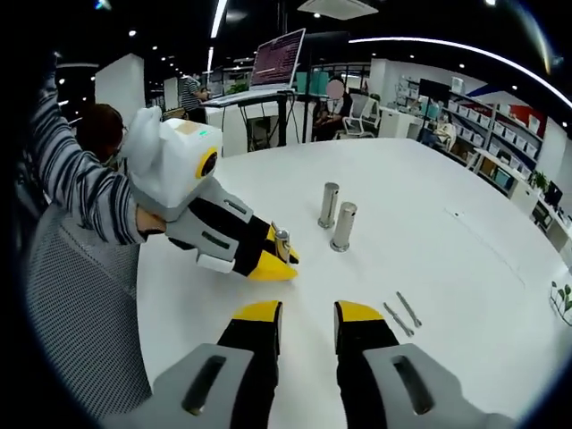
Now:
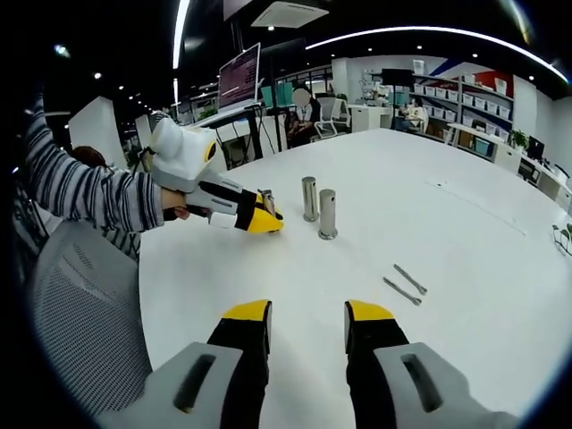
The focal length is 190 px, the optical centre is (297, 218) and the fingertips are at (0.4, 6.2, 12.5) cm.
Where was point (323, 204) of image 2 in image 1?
[342, 216]
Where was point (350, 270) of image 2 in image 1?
[354, 288]
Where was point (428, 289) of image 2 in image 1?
[423, 323]
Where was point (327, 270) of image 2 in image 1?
[332, 284]
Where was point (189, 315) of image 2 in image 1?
[190, 321]
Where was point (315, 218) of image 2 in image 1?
[329, 225]
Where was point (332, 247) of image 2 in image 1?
[342, 260]
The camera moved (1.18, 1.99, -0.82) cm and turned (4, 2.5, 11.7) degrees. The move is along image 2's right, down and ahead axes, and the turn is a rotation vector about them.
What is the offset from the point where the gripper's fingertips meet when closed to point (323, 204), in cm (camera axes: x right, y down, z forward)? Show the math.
In image 1: (342, 216)
Lens distortion: small
With the camera's turn undone = (342, 216) rotated by (-4, -2.5, -11.7) degrees = (333, 221)
Parallax in y = 221 − 204 = 17 px
Pixels from centre = 221 − 218 = 3 px
Depth = (focal length × move down − pixels from centre × move ahead) / parallax = (190 × 1.99 − 3 × (-0.82)) / 17 = (378.1 − (-2.46)) / 17 = 380.56 / 17 = 22.4 cm
Right of the camera = (x − centre x) × depth / focal length = (323 − 297) × 22.4 / 190 = 3.1 cm
Down from the camera = (y − centre y) × depth / focal length = (204 − 218) × 22.4 / 190 = -1.7 cm
Offset = (right, down, depth) − fingertips = (3.1, -1.7, 22.4) − (0.4, 6.2, 12.5) = (2.7, -7.9, 9.9) cm
Between the fingers? no
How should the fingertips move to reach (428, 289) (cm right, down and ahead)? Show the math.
In image 1: (423, 323)
Lens distortion: too large to triangulate
Depth by eye ≈ 16.1 cm
Right of the camera ≈ 14.4 cm
Down from the camera ≈ 7.8 cm
Offset = (right, down, depth) − fingertips = (14.4, 7.8, 16.1) − (0.4, 6.2, 12.5) = (14.0, 1.6, 3.6) cm
Between the fingers? no
